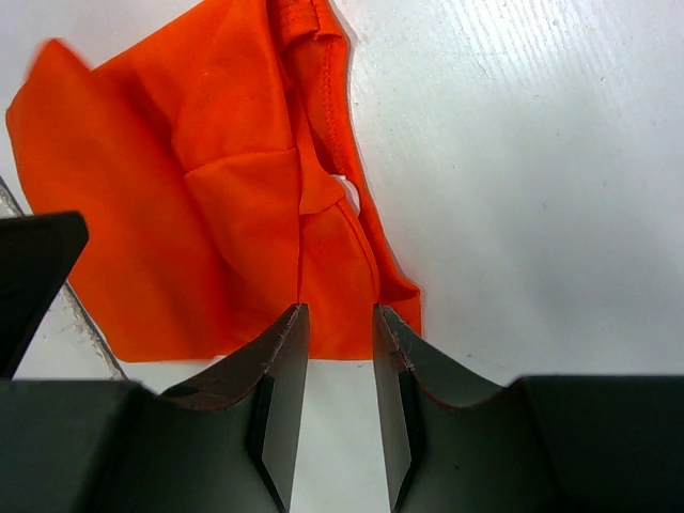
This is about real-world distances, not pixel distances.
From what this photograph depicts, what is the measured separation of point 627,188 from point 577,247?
32mm

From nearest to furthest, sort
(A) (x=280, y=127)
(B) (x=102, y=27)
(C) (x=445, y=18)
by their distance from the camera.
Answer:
(C) (x=445, y=18) → (A) (x=280, y=127) → (B) (x=102, y=27)

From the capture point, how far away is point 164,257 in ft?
0.799

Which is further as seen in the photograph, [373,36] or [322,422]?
[322,422]

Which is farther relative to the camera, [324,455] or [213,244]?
[324,455]

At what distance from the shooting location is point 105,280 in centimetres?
25.6

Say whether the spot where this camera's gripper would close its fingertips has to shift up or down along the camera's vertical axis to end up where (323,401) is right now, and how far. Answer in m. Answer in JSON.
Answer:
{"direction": "down", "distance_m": 0.080}

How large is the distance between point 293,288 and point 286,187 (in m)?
0.059

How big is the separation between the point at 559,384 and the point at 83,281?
29.1cm

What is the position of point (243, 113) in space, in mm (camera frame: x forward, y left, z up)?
(216, 49, 72)

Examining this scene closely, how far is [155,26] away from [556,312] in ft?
0.887

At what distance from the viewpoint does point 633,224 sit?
0.183 m

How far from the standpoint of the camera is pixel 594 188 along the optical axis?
0.185 m

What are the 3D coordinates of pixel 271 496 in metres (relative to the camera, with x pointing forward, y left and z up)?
(0.078, 0.012, -0.045)

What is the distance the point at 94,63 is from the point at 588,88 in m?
0.282

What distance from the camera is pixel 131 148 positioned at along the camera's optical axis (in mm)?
226

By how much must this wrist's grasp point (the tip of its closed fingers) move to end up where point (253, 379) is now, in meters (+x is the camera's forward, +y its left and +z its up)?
(-0.068, 0.016, -0.003)

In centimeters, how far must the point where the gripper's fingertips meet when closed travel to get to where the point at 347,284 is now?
8.4

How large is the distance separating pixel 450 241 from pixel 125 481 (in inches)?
7.88

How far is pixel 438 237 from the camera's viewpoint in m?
0.219

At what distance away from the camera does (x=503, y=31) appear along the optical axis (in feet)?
0.584

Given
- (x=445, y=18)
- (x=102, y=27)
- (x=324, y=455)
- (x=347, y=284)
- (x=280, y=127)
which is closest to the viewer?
(x=445, y=18)

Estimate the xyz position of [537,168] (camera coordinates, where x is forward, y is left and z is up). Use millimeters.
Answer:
(191, -90, 39)

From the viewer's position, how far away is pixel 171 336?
261 millimetres

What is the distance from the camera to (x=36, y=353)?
0.409 meters

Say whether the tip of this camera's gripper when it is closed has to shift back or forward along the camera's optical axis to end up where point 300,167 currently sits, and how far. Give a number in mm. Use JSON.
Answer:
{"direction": "forward", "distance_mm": 69}
